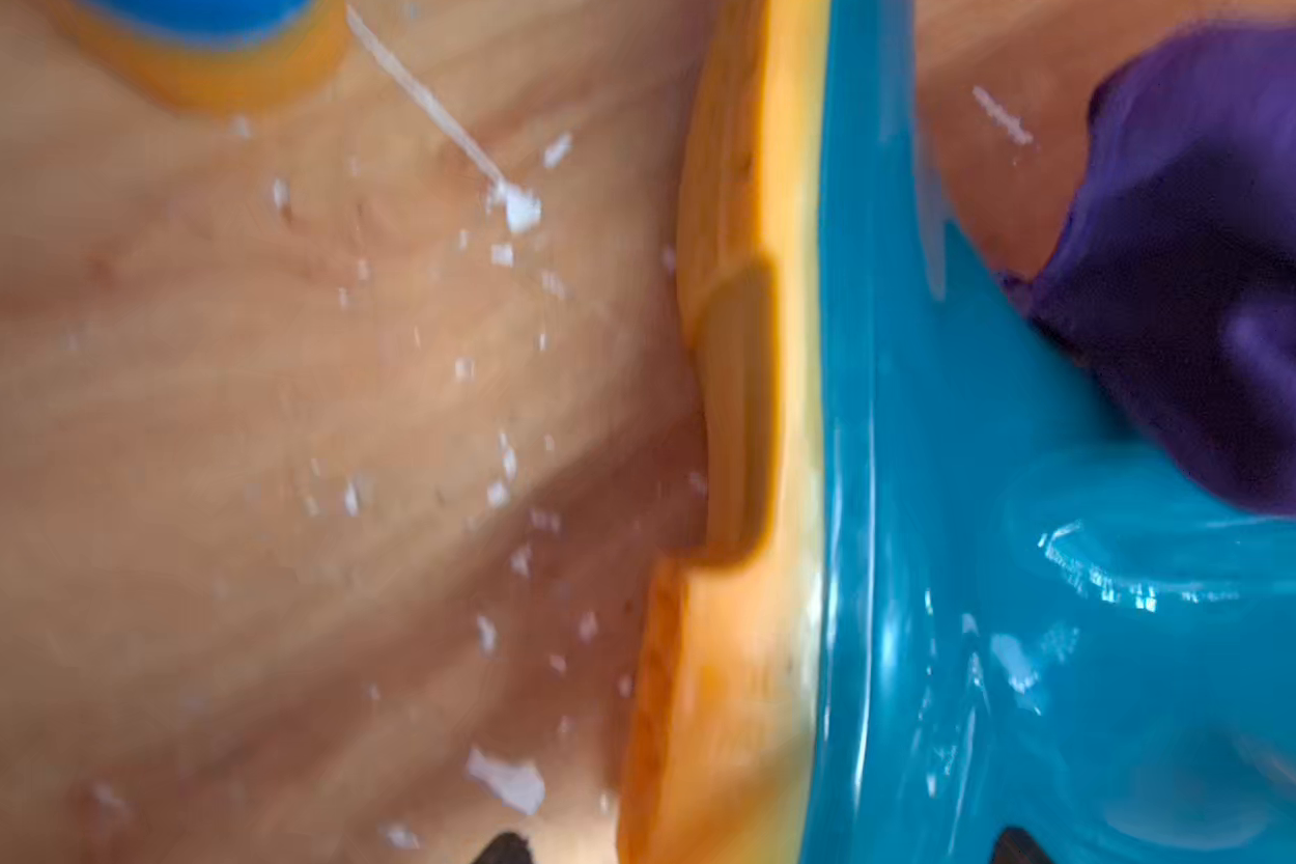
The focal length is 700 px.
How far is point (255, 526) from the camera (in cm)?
15.7
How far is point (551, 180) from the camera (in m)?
0.19
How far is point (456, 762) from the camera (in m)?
0.16
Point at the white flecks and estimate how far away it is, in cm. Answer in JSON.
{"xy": [507, 780], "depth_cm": 16.2}
